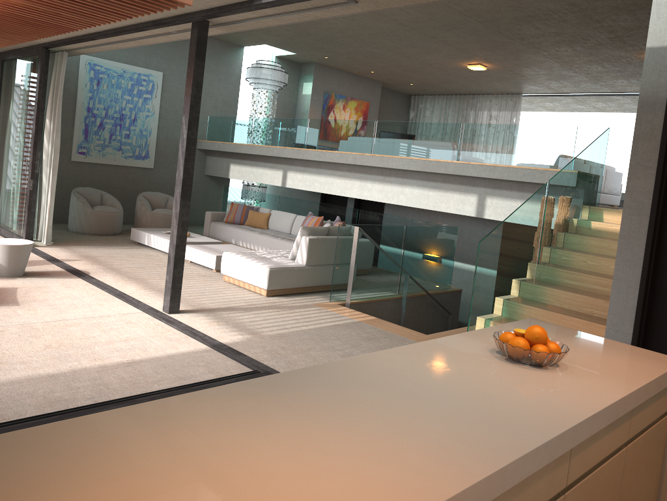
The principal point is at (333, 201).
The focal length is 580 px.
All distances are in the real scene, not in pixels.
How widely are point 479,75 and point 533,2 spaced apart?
5776mm

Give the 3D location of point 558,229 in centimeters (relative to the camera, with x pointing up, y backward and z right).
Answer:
(-32, -664, 259)

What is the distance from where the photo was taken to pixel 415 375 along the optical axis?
213 cm

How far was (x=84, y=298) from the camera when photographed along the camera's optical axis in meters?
6.08

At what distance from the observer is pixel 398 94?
1792cm

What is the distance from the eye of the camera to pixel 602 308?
18.1 ft

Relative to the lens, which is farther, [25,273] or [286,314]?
[25,273]

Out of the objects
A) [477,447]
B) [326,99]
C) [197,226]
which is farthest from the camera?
[326,99]

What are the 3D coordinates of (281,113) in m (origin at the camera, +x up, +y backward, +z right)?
(2.27, -14.71, -1.32)

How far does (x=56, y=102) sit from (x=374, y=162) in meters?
4.98

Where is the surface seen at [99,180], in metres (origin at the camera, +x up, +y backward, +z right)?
(0.44, -11.60, -4.72)

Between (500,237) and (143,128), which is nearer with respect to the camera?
(500,237)

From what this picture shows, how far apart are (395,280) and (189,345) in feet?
12.3

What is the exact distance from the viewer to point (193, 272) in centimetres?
800

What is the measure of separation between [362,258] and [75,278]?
353cm

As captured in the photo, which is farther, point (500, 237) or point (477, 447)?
point (500, 237)

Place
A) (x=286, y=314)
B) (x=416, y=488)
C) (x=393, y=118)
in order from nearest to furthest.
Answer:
(x=416, y=488) → (x=286, y=314) → (x=393, y=118)

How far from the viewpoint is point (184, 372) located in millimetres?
4352

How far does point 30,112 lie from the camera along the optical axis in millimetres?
8516

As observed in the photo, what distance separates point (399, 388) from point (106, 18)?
15.4 feet

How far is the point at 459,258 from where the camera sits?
10408 millimetres

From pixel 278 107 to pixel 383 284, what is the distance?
7868 millimetres

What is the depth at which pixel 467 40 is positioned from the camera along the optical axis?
10.6 meters
